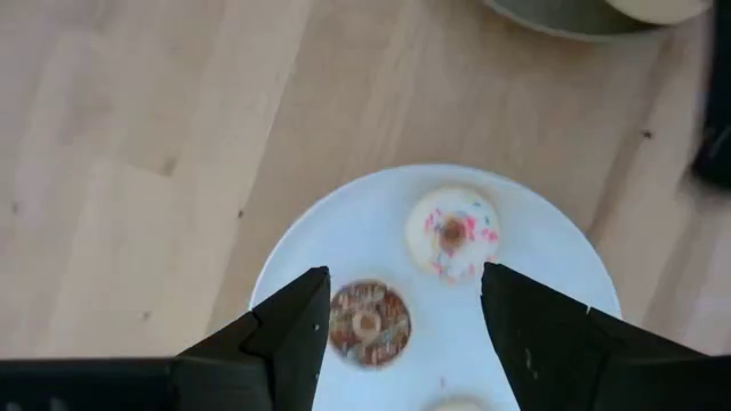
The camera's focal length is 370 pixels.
Query: Depth estimate for the brown donut located at (368, 323), please.
Result: about 19.5 centimeters
Query: What distance separates pixel (149, 190) from the camera?
Result: about 22.5 centimeters
Query: How far off is the white sprinkled donut located at (454, 233) from whoever took this picture?
Result: about 19.5 centimeters
Query: From this vantage point, how far off is pixel (541, 249)?
Result: about 20.4 centimeters
Query: Measure pixel (213, 239) to the brown donut located at (368, 323), straight line.
Result: about 10.8 centimeters
Query: depth from camera for pixel (417, 133)
Result: about 21.0 centimeters
